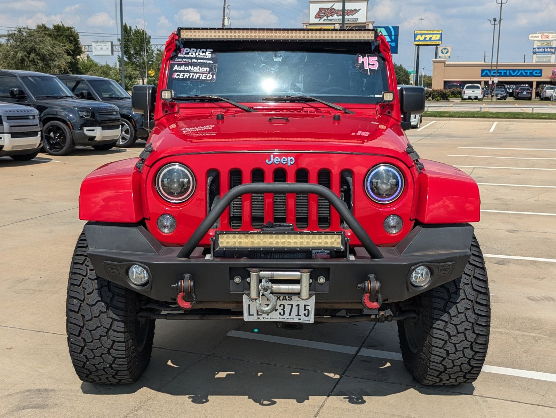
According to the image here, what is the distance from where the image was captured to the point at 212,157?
10.1ft

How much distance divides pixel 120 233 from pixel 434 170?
66.0 inches

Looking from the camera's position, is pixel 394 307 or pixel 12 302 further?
pixel 12 302

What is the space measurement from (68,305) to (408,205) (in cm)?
183

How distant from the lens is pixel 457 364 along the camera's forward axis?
10.8 feet

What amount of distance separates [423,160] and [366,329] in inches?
52.0

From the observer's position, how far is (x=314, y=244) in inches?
112

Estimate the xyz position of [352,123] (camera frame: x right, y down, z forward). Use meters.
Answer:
(0.45, -0.51, 3.72)

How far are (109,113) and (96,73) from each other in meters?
50.6

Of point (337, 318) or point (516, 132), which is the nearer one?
point (337, 318)

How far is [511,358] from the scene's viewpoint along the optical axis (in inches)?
154

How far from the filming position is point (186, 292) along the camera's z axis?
2812 mm

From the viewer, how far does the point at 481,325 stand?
3.22 m

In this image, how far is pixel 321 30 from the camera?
4.41 metres

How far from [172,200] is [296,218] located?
0.63 metres

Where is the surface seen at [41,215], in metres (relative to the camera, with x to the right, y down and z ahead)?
(-3.09, 0.08, 8.08)

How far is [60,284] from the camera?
5.23 metres

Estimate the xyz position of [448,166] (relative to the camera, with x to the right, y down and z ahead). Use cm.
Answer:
(102, -25, 370)

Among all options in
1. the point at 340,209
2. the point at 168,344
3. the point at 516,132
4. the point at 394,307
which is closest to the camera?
the point at 340,209

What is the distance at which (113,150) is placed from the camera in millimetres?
16078

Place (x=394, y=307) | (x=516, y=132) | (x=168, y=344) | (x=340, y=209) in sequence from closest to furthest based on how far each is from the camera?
(x=340, y=209), (x=394, y=307), (x=168, y=344), (x=516, y=132)

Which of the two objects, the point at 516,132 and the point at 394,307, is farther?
the point at 516,132

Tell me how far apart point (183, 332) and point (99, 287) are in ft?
3.98
